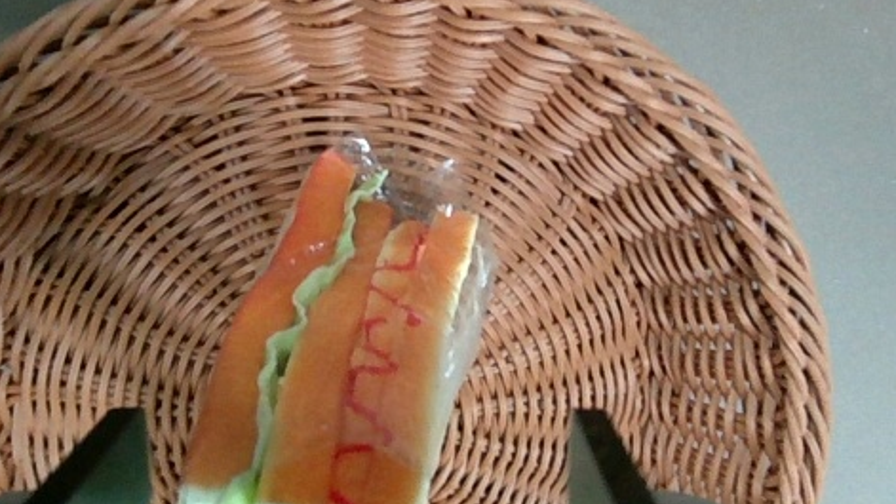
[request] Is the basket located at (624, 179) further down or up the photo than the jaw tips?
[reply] The basket located at (624, 179) is further up in the photo.
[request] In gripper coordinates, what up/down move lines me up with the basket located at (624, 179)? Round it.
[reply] Shift 0.04 m up.
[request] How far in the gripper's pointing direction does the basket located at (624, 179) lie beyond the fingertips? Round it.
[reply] Around 0.08 m to go.
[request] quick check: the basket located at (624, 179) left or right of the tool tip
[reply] Going by the photo, right.
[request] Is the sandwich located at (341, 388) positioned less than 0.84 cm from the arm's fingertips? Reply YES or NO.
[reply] NO
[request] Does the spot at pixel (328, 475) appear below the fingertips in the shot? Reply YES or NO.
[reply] YES.
